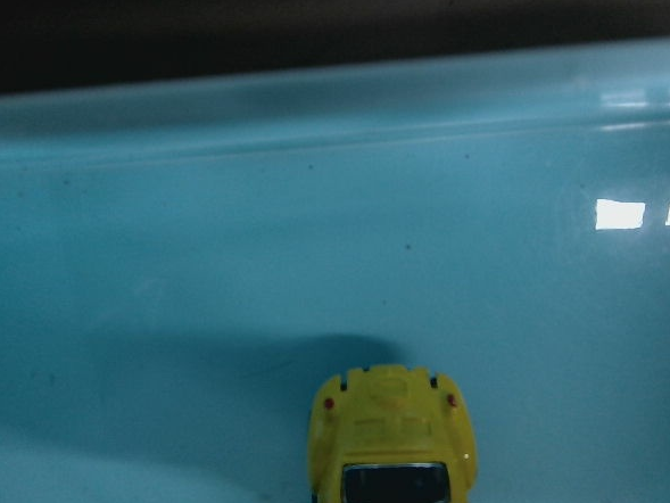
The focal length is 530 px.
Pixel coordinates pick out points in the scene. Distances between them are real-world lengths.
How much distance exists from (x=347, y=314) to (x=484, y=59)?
84 millimetres

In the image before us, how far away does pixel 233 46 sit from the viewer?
14.7cm

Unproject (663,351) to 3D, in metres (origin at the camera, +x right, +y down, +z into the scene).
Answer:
(0.102, 0.031, 0.161)

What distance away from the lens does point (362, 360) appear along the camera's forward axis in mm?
166

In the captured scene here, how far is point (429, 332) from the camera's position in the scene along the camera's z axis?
0.163 m

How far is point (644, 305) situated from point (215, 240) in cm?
13.1

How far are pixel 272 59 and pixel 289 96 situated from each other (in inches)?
0.43

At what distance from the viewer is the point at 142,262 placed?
0.162 meters

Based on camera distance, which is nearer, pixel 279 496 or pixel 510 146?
pixel 510 146

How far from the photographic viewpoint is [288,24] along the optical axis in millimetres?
145

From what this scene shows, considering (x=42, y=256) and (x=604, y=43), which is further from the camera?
(x=42, y=256)

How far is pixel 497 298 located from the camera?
159 mm

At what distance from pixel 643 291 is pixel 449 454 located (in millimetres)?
83

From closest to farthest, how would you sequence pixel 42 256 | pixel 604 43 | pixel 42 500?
1. pixel 604 43
2. pixel 42 256
3. pixel 42 500

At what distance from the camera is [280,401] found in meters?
0.171

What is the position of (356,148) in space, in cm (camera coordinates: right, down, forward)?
(0.6, -3.0, 15.1)

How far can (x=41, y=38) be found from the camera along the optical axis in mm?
149

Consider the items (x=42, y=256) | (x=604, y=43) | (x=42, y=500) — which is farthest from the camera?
(x=42, y=500)

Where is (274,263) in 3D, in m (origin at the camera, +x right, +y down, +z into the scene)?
(-0.018, 0.004, 0.160)

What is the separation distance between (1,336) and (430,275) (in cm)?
13.8

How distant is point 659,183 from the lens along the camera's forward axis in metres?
0.149

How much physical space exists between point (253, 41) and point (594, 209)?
0.357 feet
